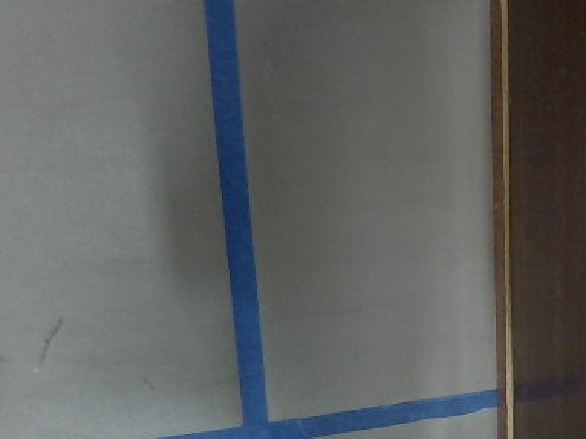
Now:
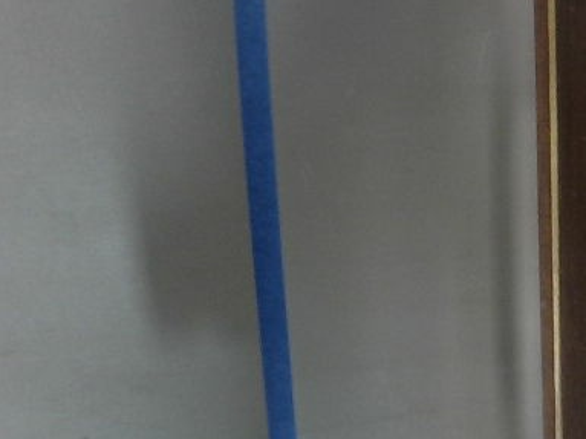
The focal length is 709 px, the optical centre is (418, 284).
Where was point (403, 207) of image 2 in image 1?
[361, 108]
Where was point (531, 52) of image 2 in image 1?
out of view
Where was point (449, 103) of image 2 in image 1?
[405, 7]
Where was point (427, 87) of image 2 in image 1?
out of view
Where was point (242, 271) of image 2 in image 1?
[207, 164]
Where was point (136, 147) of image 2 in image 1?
[104, 40]
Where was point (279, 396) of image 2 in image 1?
[243, 286]
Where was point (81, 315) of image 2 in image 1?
[54, 201]
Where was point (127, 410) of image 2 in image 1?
[99, 294]
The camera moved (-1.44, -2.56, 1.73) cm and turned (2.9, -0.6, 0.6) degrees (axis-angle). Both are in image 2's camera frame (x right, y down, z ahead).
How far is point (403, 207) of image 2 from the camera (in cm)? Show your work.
Same point in image 1: (361, 108)
Lens distortion: small
Corrected for the turn = (361, 108) rotated by (-2.9, 0.6, -0.6) degrees = (367, 146)
Parallax in y = 146 − 207 = -61 px
Pixels from centre = 146 − 284 = -138 px
Depth = (focal length × move down − pixels from centre × move ahead) ÷ parallax = (709 × (-2.56) − (-138) × 1.73) ÷ (-61) = (-1815.04 − (-238.74)) ÷ (-61) = -1576.3 ÷ (-61) = 25.8 cm
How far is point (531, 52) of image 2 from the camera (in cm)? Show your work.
Same point in image 1: out of view, so can't triangulate
Depth by eye ≈ 26.3 cm
